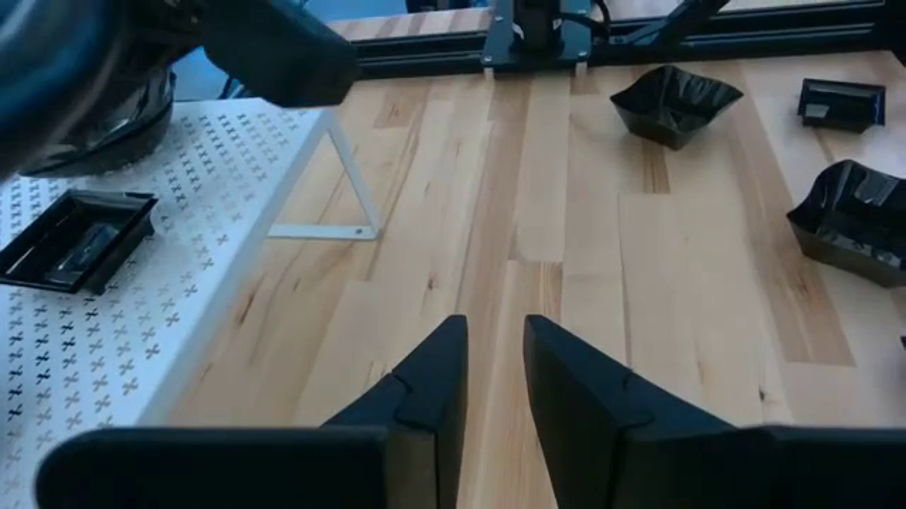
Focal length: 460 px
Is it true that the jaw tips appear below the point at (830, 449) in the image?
No.

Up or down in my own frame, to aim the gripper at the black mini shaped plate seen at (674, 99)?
For pointing at the black mini shaped plate seen at (674, 99), the required vertical shift in the end effector's frame is up.

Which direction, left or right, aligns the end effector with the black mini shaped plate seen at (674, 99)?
Looks like right.

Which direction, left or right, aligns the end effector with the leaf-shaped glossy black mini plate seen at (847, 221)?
Looks like right.

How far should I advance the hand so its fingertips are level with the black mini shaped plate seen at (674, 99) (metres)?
Approximately 0.373m.

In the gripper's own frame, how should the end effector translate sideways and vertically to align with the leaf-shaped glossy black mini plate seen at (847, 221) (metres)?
Move the gripper 0.280m to the right and 0.033m down.

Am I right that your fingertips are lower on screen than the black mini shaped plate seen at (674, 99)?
Yes.

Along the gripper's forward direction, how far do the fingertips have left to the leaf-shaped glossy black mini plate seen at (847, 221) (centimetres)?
Close to 23.1cm.

